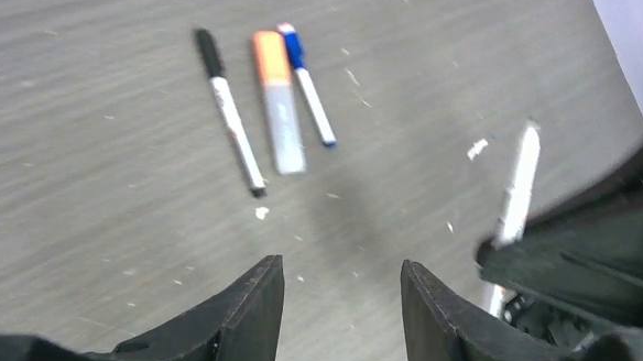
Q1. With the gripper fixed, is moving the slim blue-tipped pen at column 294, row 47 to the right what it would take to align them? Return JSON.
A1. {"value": true}

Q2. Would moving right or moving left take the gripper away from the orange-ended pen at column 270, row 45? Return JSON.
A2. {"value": "right"}

